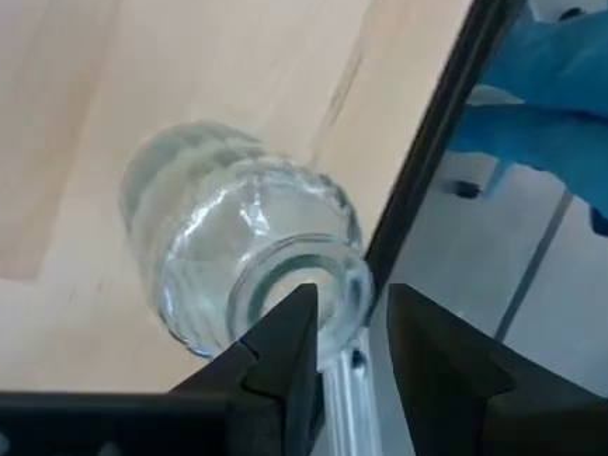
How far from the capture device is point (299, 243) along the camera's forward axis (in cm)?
10.8

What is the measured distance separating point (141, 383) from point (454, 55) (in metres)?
0.21

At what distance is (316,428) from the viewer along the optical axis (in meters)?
0.25

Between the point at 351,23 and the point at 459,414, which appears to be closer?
the point at 459,414

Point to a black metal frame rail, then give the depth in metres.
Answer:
(441, 124), 0.229 metres

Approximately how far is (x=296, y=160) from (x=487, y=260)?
1.32 meters

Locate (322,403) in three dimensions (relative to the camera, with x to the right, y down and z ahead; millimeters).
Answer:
(10, 97, 251)

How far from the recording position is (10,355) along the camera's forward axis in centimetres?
17.2

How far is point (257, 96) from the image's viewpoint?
183mm

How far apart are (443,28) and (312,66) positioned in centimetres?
7.2

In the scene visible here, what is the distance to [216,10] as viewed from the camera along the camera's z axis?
0.17 meters

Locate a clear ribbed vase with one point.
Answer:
[216,222]

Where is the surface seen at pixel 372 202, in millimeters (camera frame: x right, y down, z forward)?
(34, -13, 226)

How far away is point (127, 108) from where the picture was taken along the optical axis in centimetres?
16.3

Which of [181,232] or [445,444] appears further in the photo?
[181,232]

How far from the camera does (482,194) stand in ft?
4.21

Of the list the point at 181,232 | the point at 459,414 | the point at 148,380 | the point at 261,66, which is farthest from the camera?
the point at 148,380

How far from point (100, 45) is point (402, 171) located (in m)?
0.14

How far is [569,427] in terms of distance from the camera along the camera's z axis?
43 millimetres
